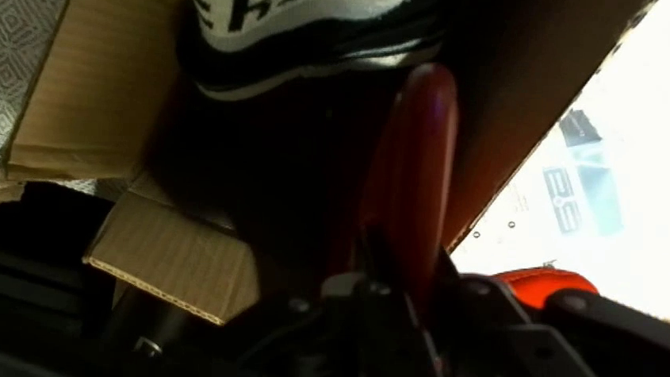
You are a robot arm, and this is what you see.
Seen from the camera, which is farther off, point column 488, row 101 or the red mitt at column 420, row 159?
point column 488, row 101
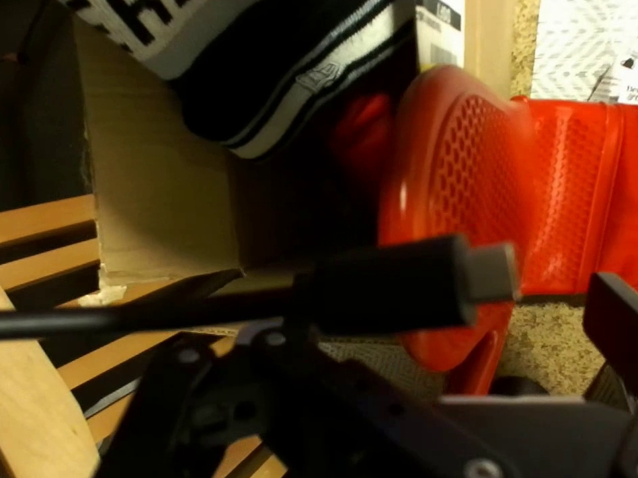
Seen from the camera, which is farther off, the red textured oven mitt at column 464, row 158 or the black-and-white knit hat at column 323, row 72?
the black-and-white knit hat
